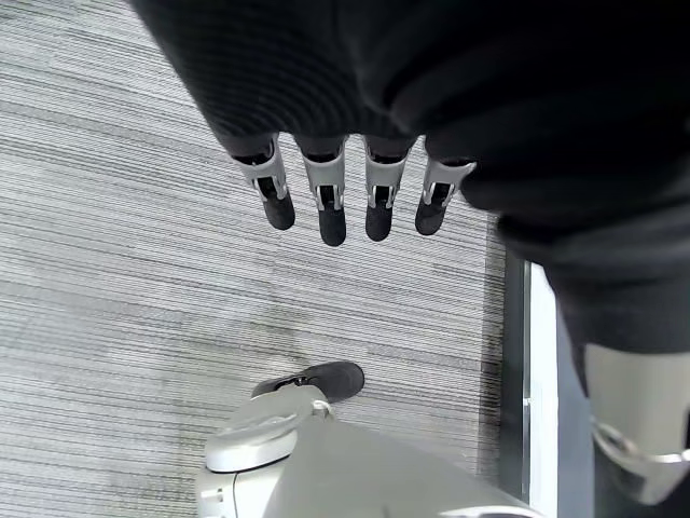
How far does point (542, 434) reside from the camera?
1.434 ft

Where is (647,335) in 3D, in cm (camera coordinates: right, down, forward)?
(5.7, 1.1, 6.5)

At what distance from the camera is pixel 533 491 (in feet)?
1.403

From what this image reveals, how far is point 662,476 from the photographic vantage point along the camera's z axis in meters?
0.079

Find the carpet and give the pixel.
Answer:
[119, 281]

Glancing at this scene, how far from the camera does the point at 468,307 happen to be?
23.29 inches

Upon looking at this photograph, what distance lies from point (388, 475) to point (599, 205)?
104mm

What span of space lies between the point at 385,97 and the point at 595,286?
0.178 feet

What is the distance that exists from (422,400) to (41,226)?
615 mm

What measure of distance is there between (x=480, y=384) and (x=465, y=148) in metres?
0.575

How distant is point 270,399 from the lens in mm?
308

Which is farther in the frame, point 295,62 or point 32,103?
point 32,103

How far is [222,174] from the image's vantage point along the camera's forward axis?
0.540m

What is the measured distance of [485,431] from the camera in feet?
1.810

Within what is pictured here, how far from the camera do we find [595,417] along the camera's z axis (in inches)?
3.29

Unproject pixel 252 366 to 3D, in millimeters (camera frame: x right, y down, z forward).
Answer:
(-148, 130, 501)

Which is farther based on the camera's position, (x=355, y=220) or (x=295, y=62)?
(x=355, y=220)

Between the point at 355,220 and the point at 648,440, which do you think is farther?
the point at 355,220
